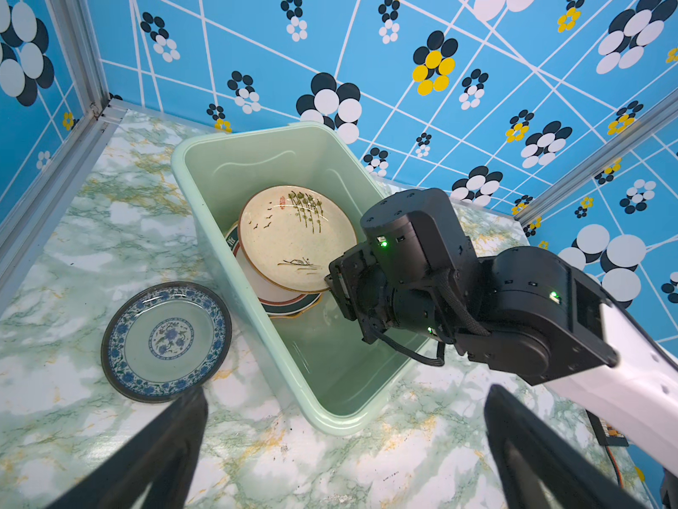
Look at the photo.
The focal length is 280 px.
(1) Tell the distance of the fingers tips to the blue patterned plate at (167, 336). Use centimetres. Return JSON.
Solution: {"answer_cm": 39.7}
